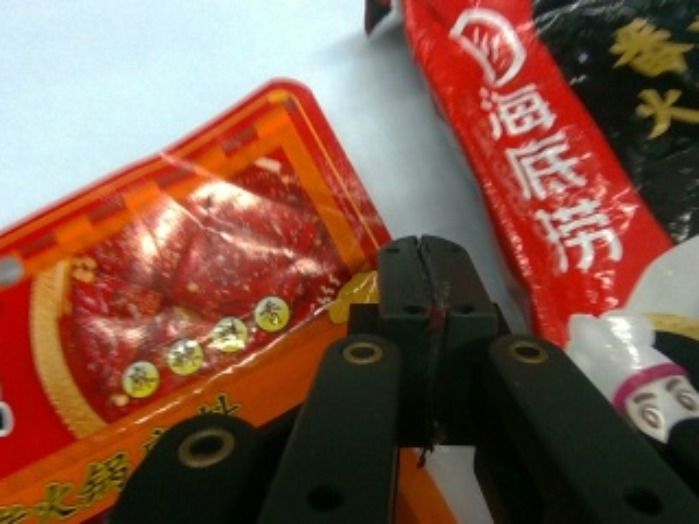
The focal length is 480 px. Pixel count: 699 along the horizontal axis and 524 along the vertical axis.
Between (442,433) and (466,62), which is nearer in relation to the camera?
(442,433)

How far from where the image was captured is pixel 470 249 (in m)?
0.132

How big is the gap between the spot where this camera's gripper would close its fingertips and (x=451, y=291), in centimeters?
2.9

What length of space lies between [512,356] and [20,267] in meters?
0.125

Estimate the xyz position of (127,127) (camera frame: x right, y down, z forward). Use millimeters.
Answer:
(-72, -44, 158)

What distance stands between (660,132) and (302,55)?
114 mm

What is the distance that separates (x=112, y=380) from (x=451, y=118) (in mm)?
105

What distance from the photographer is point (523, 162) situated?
4.64 inches

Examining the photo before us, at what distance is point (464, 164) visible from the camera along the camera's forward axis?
0.377 feet

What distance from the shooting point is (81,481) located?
11.0 centimetres

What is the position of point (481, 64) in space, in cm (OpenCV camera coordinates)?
(3.7, -5.5, 12.9)

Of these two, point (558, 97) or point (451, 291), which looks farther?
point (558, 97)

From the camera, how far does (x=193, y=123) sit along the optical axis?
0.515ft

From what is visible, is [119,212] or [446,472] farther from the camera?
[119,212]

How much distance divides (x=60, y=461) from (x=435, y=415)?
8.9 centimetres

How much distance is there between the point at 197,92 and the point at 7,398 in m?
0.105

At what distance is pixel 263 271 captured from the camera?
12.1cm

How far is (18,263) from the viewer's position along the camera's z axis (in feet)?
0.421

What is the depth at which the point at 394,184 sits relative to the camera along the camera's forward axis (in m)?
0.142

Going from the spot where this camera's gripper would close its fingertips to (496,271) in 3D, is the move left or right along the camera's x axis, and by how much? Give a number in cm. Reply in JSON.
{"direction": "right", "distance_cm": 2.5}

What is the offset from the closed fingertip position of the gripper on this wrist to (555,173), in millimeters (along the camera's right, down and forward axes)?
(36, -30, 3)

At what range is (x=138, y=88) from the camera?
0.541 feet

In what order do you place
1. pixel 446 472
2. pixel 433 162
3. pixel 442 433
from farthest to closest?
1. pixel 433 162
2. pixel 446 472
3. pixel 442 433

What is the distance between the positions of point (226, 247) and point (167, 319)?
0.075 ft

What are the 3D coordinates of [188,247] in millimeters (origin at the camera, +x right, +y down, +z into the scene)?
(-41, -4, 124)

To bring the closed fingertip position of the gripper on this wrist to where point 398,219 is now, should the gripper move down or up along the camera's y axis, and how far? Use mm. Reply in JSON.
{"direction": "up", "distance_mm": 20}

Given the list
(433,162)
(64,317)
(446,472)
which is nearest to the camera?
(446,472)
